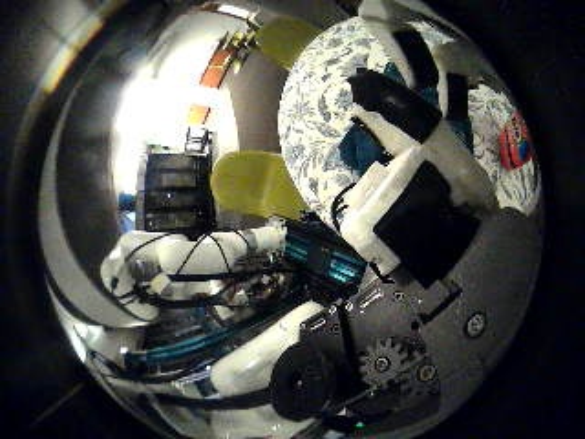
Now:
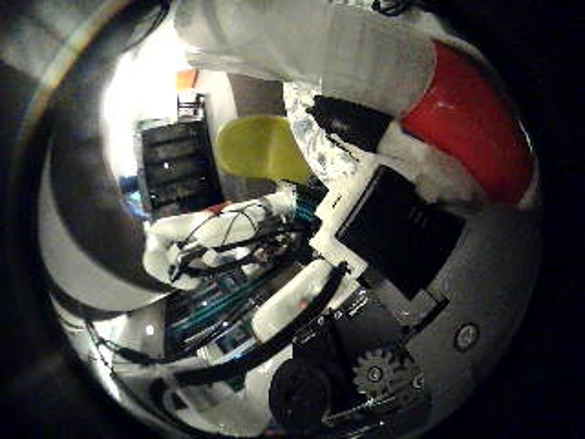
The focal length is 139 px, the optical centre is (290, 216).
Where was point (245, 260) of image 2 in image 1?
[213, 300]
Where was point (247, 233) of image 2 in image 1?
[215, 265]
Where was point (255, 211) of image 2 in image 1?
[234, 242]
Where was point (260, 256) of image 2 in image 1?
[229, 297]
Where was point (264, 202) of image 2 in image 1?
[248, 235]
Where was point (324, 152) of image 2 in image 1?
[316, 177]
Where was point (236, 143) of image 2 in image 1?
[232, 176]
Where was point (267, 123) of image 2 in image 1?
[265, 158]
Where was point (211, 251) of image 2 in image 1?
[162, 277]
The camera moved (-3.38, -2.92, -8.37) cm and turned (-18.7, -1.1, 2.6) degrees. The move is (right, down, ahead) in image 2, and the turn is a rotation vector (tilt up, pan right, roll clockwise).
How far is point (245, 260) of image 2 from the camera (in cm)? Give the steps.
Same point in image 1: (213, 300)
Lens distortion: too large to triangulate
Depth ~ 39.8 cm
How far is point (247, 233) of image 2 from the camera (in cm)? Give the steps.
Same point in image 1: (215, 265)
Lens distortion: too large to triangulate
Depth ~ 43.7 cm
